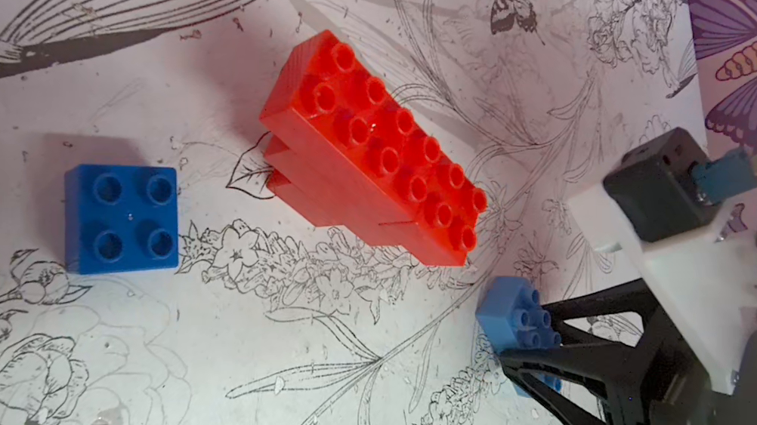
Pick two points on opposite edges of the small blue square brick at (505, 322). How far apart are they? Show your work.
Actual size ≈ 3.6 cm
Edge pixels: (484, 333), (540, 305)
Size in pixels = √((540 - 484)² + (333 - 305)²) = 63 px
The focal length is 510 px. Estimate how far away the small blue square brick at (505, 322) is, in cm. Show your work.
Depth = focal length × actual size / size in pixels = 510 × 3.6 / 63 = 29.1 cm
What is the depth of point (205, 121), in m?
0.20
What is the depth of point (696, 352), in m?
0.21
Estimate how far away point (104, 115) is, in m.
0.18
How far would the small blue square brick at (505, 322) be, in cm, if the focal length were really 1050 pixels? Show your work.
Depth = focal length × actual size / size in pixels = 1050 × 3.6 / 63 = 60.0 cm
